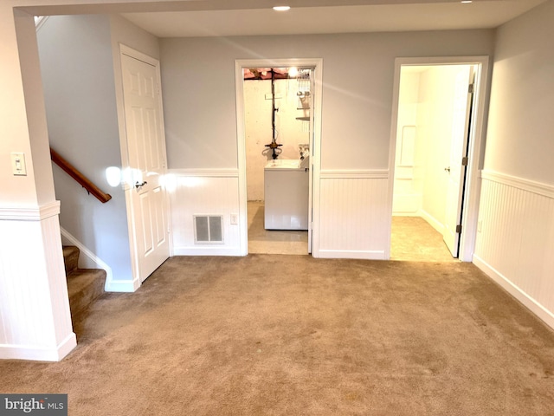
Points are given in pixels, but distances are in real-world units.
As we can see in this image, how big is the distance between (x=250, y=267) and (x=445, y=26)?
9.26 ft

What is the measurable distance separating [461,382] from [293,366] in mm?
916

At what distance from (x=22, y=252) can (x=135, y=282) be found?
1178 millimetres

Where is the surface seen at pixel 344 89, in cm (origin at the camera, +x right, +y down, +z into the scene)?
(66, -114, 358)

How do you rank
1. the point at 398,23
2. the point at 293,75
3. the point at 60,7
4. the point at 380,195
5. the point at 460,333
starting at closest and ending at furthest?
the point at 60,7, the point at 460,333, the point at 398,23, the point at 380,195, the point at 293,75

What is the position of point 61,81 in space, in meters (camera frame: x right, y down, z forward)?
(-1.65, -0.97, 2.85)

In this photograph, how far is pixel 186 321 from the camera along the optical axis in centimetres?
266

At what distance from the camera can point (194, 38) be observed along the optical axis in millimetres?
3600

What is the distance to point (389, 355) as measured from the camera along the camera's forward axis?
2.25 metres

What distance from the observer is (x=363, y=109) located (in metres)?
3.60

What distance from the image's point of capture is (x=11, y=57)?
1860 mm

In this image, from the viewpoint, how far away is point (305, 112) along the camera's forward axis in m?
6.45

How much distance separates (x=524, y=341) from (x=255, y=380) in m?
1.73

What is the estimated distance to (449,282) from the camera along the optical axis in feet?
10.9

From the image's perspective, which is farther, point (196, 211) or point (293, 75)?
point (293, 75)

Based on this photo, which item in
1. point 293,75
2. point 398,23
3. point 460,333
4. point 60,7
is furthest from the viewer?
point 293,75

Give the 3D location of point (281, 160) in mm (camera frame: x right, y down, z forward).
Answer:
(72, -713, 5617)

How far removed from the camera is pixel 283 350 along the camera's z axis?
230 centimetres

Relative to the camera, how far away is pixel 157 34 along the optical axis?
11.3ft

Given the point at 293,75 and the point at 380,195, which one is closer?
the point at 380,195

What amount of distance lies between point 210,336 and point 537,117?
2827 millimetres

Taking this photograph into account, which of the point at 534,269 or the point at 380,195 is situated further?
the point at 380,195

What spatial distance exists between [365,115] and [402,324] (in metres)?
1.98
